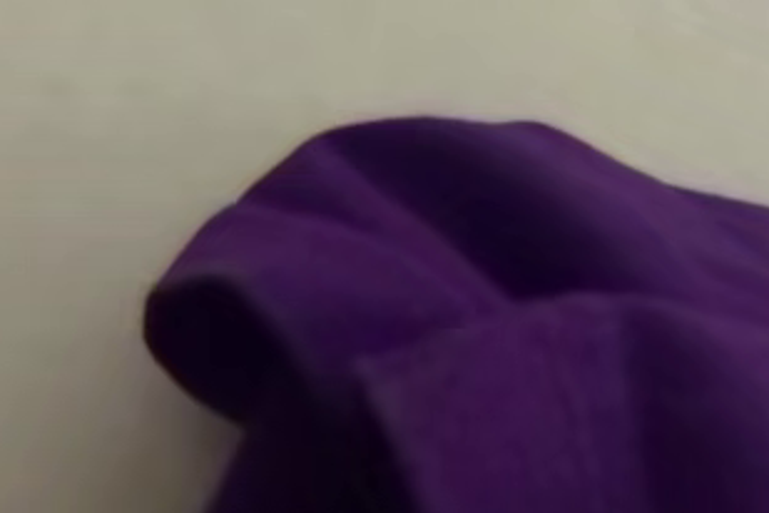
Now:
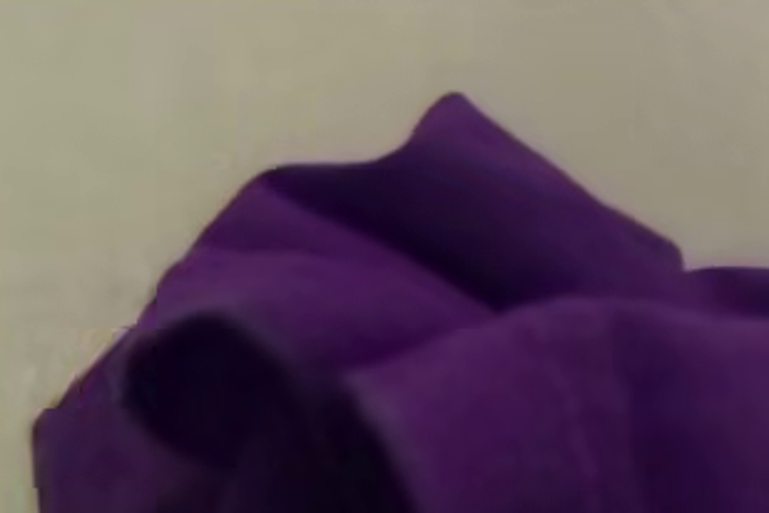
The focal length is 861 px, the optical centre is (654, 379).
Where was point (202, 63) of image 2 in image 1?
out of view
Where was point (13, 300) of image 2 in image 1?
out of view
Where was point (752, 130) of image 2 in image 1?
out of view
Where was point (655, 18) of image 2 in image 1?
out of view
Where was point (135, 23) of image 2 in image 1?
out of view
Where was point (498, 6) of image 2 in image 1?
out of view
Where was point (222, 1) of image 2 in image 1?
out of view
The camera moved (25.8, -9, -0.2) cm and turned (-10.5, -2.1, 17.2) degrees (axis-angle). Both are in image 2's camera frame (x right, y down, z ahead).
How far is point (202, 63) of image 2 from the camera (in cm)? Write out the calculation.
Same point in image 1: out of view, so can't triangulate
Depth ≈ 26.3 cm
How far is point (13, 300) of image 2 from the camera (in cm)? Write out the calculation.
Same point in image 1: out of view, so can't triangulate
Depth ≈ 21.5 cm
